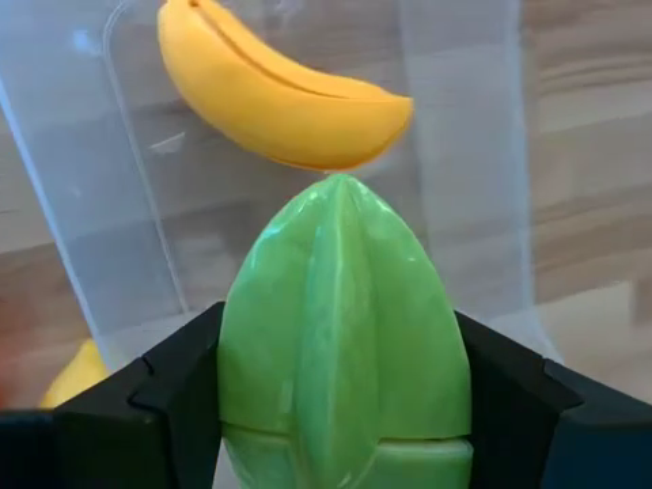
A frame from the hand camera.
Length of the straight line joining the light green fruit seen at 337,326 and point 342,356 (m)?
Around 0.005 metres.
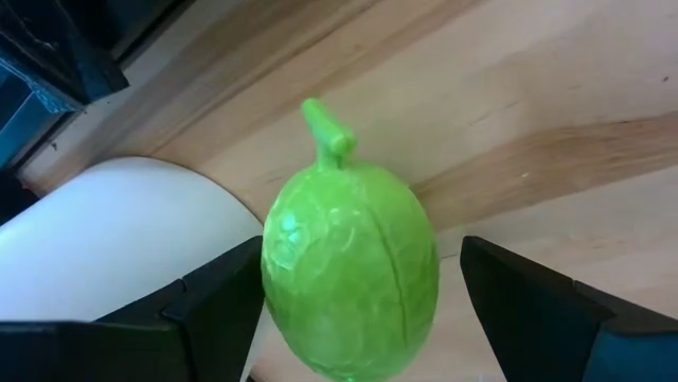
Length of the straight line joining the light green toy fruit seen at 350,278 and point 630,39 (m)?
Around 0.078 metres.
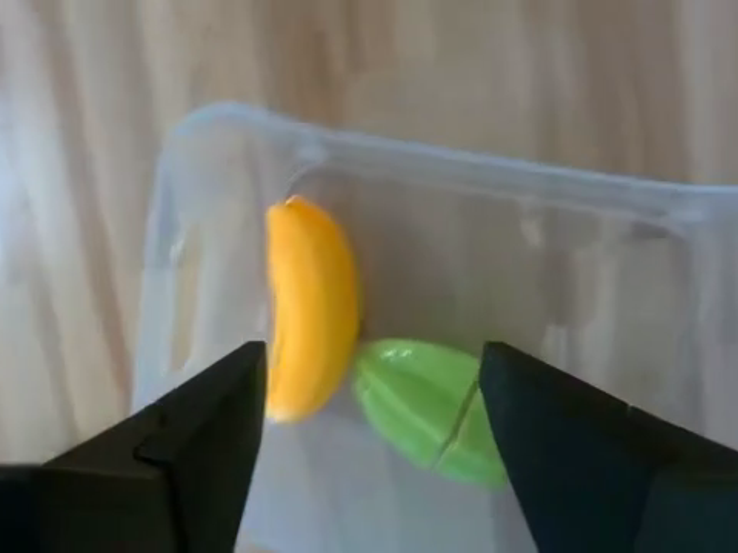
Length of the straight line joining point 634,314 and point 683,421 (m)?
Around 0.048 metres.
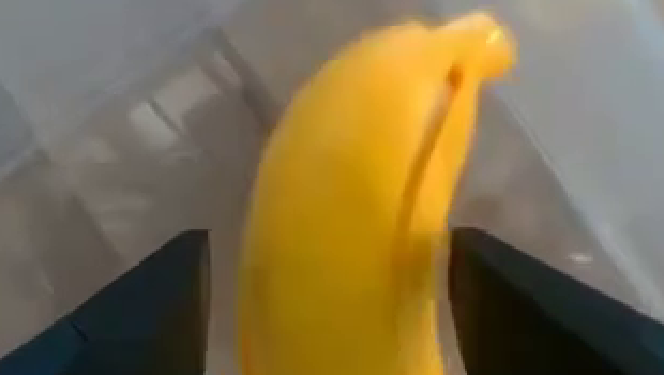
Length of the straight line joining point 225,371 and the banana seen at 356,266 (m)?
Around 0.053 metres.
